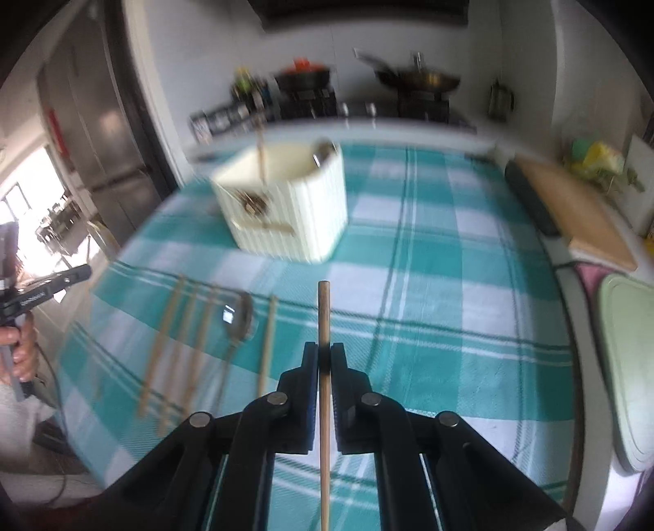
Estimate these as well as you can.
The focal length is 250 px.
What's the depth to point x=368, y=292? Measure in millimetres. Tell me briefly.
Roughly 300 mm.
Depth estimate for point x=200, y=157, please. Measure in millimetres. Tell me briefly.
Roughly 753 mm.
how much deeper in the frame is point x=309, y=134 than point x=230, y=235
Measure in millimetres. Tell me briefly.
The gap is 208 mm.
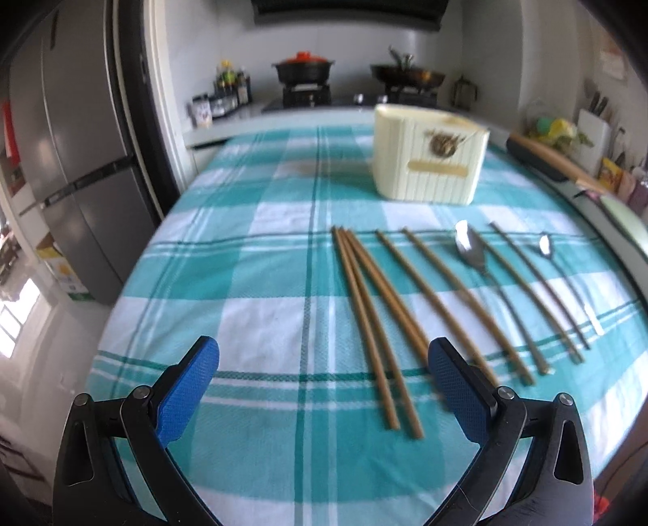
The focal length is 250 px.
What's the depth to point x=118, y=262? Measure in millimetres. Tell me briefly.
Roughly 850 mm.
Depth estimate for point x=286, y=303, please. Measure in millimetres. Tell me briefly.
Roughly 220 mm.
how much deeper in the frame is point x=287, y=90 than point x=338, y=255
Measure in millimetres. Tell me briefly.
The gap is 496 mm.
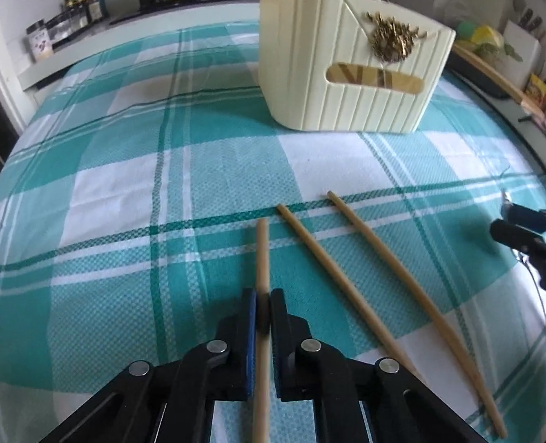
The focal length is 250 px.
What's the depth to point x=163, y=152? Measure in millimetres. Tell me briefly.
Roughly 180 mm.
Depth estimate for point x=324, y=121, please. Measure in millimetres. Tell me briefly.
Roughly 194 mm.
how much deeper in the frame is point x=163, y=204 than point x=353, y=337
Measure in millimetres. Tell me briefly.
The gap is 37 mm.
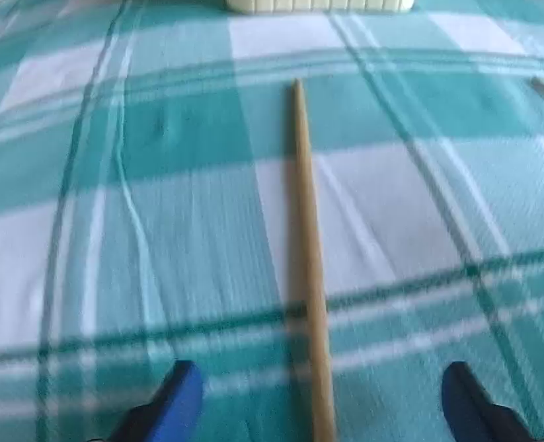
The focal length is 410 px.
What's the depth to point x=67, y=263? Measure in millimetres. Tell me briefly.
Roughly 158 mm.
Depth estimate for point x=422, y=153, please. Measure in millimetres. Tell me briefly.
Roughly 191 mm.
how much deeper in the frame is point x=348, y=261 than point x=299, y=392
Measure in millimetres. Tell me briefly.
The gap is 30 mm.
